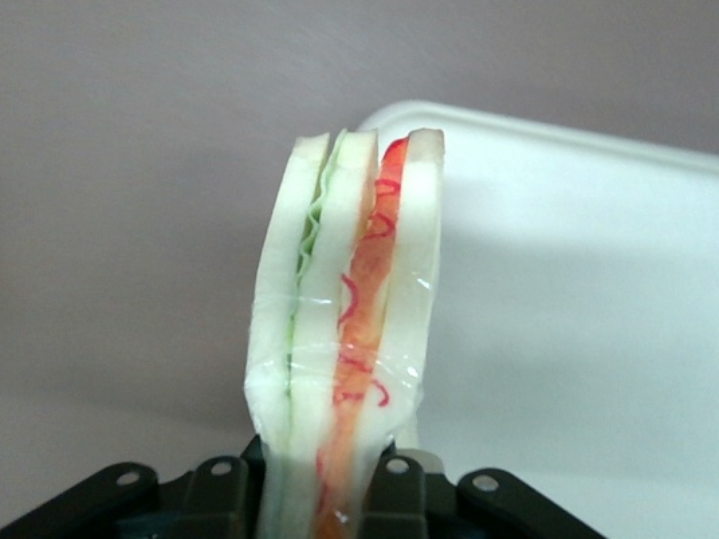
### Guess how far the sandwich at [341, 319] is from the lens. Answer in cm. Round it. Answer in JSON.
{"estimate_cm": 12}

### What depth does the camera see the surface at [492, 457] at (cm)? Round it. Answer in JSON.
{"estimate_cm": 28}

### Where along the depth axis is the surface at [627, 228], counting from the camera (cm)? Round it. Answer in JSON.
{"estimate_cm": 25}

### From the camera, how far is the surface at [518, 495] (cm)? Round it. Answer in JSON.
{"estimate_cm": 10}

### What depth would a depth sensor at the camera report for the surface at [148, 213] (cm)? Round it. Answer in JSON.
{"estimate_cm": 27}

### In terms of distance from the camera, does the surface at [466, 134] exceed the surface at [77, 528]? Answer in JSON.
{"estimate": true}

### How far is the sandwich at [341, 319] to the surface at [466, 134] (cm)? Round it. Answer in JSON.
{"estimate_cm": 16}

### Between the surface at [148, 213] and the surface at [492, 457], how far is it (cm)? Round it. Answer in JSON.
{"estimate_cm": 22}

